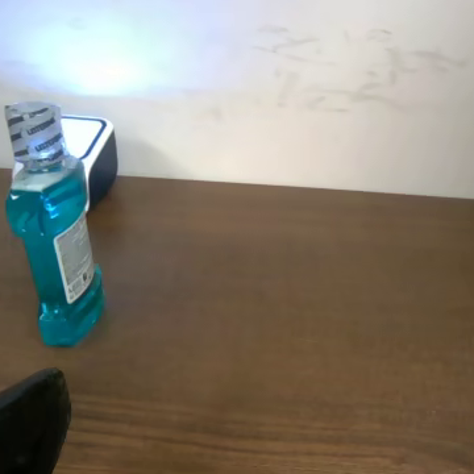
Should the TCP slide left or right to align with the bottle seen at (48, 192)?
left

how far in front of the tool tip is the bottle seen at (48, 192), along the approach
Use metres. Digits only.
0.185

